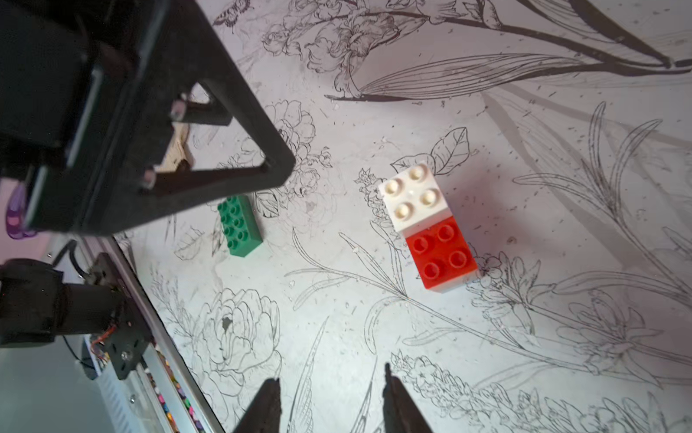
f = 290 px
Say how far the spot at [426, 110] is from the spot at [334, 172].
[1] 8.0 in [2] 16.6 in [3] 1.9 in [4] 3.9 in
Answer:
4
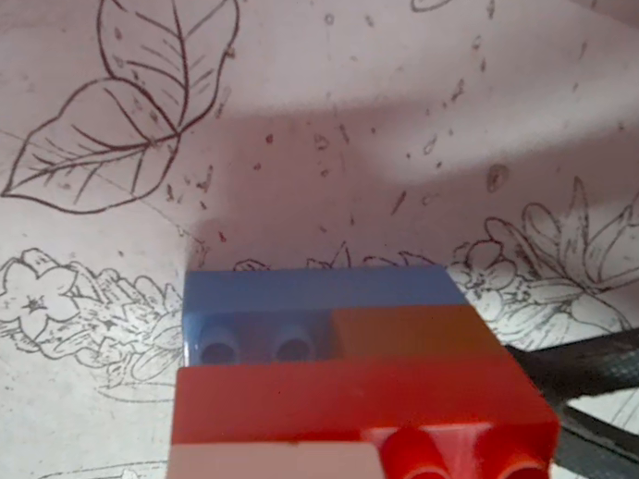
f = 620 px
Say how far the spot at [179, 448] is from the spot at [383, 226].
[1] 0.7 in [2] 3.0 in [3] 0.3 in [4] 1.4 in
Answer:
2
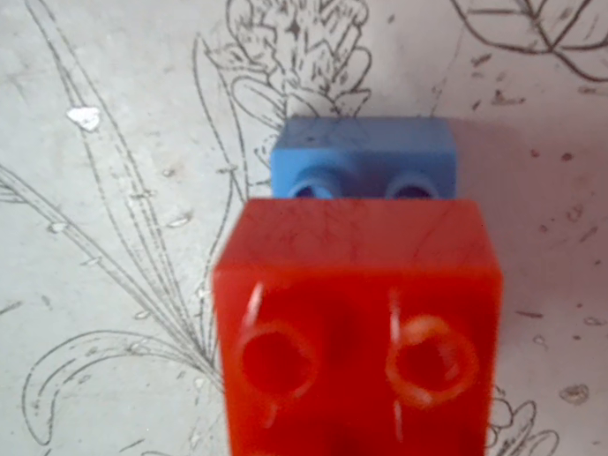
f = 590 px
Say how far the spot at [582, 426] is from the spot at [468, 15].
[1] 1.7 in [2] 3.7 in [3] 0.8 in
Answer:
2
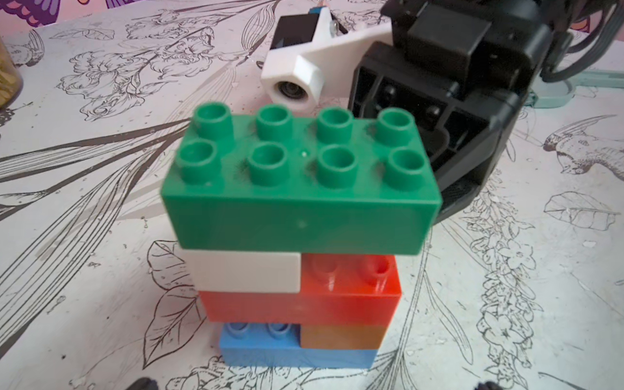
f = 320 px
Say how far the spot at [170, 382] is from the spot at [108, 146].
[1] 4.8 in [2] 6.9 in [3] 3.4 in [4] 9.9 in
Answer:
2
